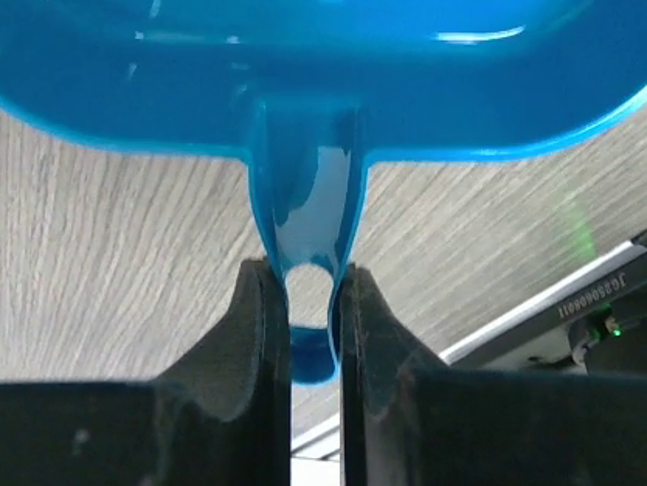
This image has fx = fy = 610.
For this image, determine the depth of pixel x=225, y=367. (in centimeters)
8.7cm
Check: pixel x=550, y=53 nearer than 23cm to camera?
yes
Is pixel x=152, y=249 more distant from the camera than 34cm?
no
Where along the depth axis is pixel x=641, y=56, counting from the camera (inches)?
3.5in
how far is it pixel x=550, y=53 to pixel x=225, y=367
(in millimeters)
76mm
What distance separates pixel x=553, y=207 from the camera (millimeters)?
184mm
